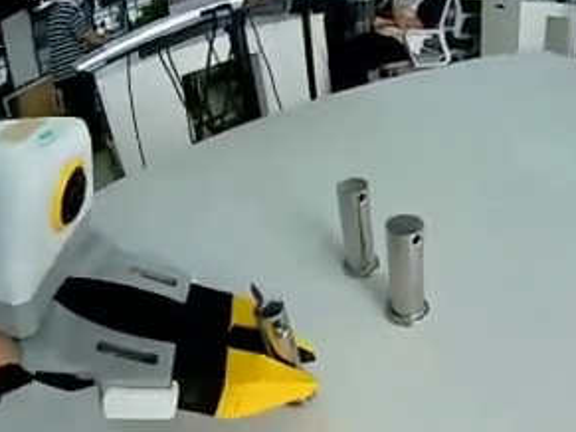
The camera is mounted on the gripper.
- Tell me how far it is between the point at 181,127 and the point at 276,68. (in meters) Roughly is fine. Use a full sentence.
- From the point at 181,127 to the point at 276,68 it is 0.55 m.
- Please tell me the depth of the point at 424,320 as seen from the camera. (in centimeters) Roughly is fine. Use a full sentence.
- Looking through the camera, the point at 424,320 is about 23 cm away.
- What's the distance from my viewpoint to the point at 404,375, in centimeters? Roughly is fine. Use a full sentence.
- The distance from the camera to the point at 404,375 is 20 cm.
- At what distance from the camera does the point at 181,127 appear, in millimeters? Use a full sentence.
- The point at 181,127 appears at a camera distance of 2034 mm.
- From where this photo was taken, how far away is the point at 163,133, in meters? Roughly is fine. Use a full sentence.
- The range from the camera to the point at 163,133 is 2.02 m.
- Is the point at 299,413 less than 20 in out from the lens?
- Yep.
